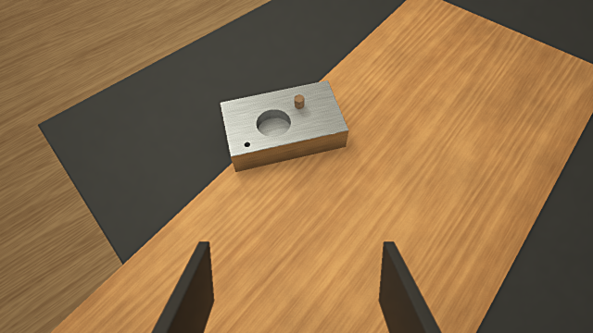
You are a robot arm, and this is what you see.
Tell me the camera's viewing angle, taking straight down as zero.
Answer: Around 31°
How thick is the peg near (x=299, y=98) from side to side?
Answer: Around 1 centimetre
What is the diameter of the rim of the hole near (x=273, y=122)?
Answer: Around 4 centimetres
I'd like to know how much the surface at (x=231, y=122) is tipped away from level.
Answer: Around 0°
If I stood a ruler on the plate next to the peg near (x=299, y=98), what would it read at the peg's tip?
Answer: Around 1 centimetre
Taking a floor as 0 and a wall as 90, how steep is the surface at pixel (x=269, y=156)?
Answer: Around 90°
